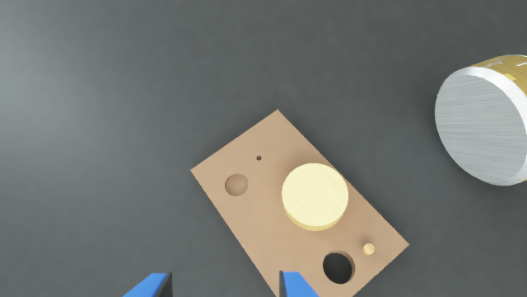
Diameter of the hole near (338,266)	22 mm
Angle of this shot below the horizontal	62°
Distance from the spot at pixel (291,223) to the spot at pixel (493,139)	145 mm
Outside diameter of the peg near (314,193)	47 mm
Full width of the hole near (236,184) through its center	19 mm
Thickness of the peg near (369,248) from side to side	7 mm
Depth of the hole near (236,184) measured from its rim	4 mm
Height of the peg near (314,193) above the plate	15 mm
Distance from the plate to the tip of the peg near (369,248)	6 mm
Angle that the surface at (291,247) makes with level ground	0°
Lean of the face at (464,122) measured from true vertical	0°
